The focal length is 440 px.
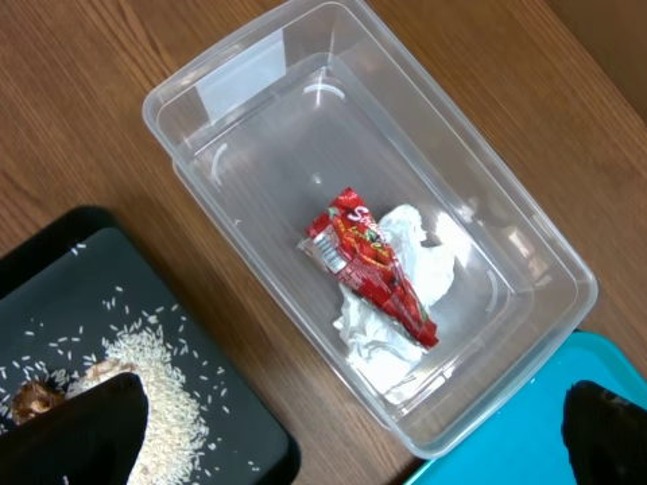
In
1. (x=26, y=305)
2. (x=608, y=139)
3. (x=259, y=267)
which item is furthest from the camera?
(x=608, y=139)

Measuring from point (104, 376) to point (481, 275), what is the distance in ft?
1.12

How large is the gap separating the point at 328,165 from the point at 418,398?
0.23 metres

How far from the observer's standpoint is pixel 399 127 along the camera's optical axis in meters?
0.41

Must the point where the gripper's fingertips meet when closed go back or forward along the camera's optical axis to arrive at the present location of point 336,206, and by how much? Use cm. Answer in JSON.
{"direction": "forward", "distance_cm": 24.4}

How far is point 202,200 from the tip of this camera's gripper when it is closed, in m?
0.24

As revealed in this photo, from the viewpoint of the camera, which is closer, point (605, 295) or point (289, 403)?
point (289, 403)

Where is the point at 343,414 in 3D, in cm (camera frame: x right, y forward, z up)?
(1.8, 38.1, -15.0)

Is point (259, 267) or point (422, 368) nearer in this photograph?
point (259, 267)

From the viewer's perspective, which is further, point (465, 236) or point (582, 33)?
point (582, 33)

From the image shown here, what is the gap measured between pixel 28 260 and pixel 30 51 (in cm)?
19.6

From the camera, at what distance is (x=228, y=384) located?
0.38 m

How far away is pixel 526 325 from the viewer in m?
0.38

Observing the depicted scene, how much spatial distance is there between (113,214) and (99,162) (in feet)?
0.17

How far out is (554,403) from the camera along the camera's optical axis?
0.39 metres

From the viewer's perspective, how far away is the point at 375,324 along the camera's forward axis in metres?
0.35

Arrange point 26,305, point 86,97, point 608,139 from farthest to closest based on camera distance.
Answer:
point 608,139
point 86,97
point 26,305

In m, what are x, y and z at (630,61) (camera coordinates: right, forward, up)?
(0.322, 0.432, 0.191)

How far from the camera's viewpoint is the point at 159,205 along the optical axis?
0.40 metres

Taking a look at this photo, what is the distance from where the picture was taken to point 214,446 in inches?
14.45

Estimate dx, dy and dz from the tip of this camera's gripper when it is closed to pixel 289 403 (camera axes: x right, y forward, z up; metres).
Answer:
(-0.036, 0.285, -0.105)

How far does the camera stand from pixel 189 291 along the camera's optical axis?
0.39m

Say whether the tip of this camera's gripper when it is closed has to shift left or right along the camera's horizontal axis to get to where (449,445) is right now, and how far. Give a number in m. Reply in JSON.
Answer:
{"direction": "right", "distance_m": 0.076}

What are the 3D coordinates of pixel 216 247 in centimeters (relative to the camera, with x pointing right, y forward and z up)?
(-9.4, 39.8, -0.4)

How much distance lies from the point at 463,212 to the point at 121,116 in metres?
0.33

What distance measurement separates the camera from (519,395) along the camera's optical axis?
390 mm

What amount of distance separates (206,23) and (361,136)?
18.7 cm
